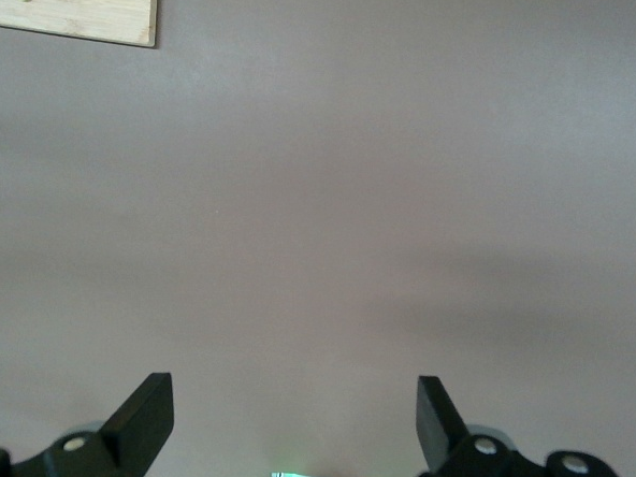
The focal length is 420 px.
estimated depth of point (139, 136) ... 56.6 centimeters
depth of point (62, 343) ... 64.9 centimeters
deeper object, point (431, 205) vs point (286, 421) ... point (286, 421)
which farther point (58, 468) or point (481, 358) ... point (481, 358)
distance from point (481, 358) to point (583, 396) ... 16.5 centimeters
lens-to-point (583, 396) distance ... 60.5 centimeters
3D dist point (431, 205) to point (286, 421) ... 39.9 centimeters
